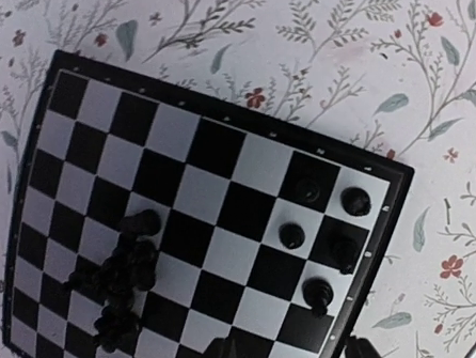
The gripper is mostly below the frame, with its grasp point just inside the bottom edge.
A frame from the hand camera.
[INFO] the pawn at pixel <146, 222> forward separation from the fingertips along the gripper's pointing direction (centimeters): 12
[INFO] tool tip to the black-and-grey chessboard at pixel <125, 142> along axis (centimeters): 16
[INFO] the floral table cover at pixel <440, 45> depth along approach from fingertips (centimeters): 19
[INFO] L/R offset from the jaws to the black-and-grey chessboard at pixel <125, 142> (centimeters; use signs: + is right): -11
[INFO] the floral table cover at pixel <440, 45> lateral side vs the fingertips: right
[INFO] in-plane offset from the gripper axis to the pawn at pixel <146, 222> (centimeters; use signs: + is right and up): [-9, -4]
